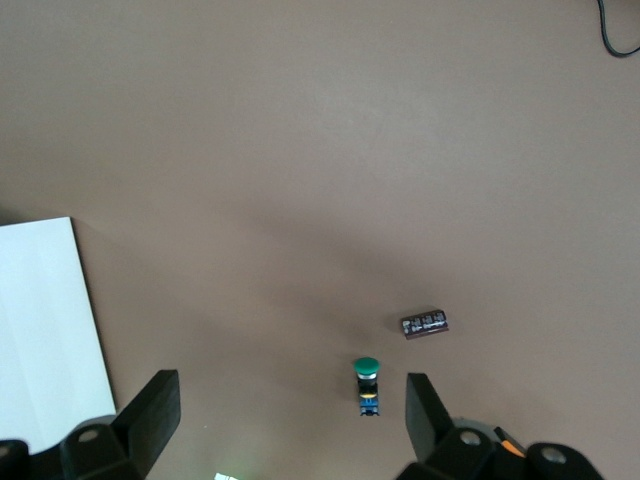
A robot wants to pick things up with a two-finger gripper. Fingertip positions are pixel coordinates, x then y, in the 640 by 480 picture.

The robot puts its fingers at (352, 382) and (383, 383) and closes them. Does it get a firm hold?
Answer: Yes

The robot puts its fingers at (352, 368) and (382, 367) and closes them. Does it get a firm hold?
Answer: Yes

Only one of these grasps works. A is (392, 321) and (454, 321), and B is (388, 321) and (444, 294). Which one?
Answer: A

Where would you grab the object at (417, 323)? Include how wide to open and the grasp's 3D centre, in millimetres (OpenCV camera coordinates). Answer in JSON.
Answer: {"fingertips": [[420, 307], [428, 336]], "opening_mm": 47, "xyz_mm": [148, 117, 562]}

